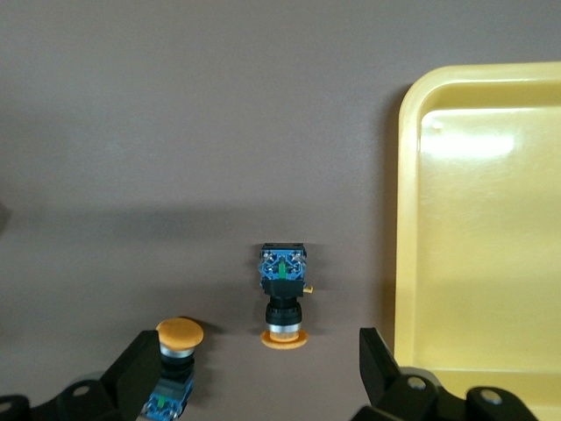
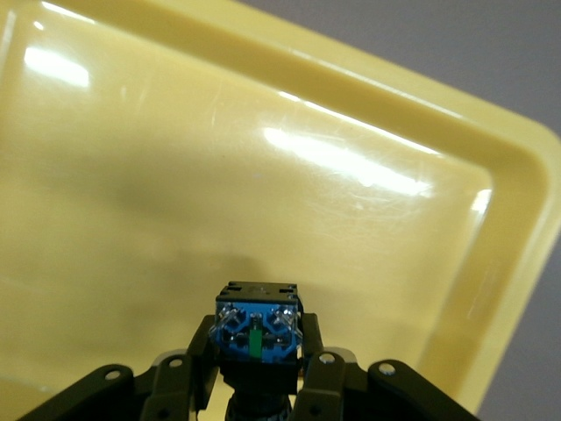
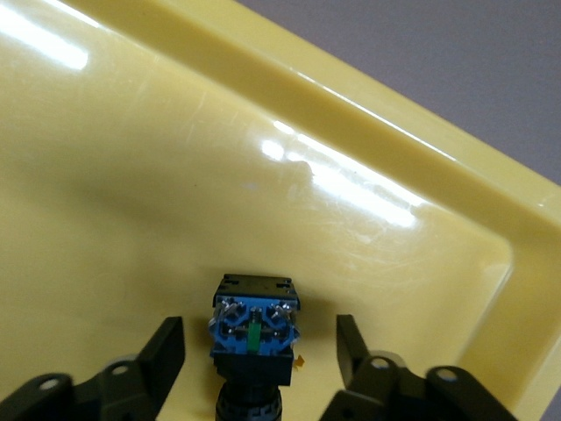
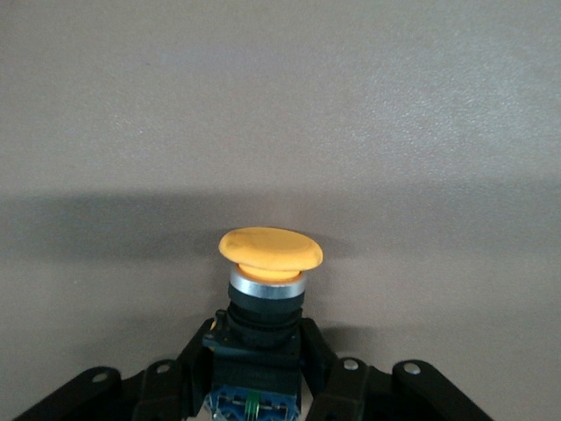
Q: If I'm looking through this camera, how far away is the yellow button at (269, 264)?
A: Seen from the camera, the yellow button at (269, 264) lies at a depth of 0.118 m.
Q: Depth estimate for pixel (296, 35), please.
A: The distance from the camera to pixel (296, 35) is 0.140 m.
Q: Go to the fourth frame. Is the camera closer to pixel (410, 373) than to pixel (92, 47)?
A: yep
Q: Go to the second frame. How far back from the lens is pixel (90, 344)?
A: Pixel (90, 344) has a depth from the camera of 0.202 m.
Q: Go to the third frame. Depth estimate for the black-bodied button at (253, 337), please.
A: The black-bodied button at (253, 337) lies at roughly 0.134 m from the camera.
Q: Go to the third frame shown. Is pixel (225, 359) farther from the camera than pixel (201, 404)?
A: nope
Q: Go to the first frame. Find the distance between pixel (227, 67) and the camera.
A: The distance between the lens and pixel (227, 67) is 0.277 m.
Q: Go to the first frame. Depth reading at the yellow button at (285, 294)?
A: The picture puts the yellow button at (285, 294) at a depth of 0.259 m.
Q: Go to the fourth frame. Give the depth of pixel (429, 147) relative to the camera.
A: The picture puts pixel (429, 147) at a depth of 0.142 m.
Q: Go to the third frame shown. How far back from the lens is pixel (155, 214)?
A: From where the picture was taken, pixel (155, 214) is about 0.156 m away.
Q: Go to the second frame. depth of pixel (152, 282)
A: Along the camera's viewing axis, pixel (152, 282) is 0.199 m out.
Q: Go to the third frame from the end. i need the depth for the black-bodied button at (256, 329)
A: The camera sees the black-bodied button at (256, 329) at a depth of 0.130 m.
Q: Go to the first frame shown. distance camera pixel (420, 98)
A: The camera depth at pixel (420, 98) is 0.238 m.
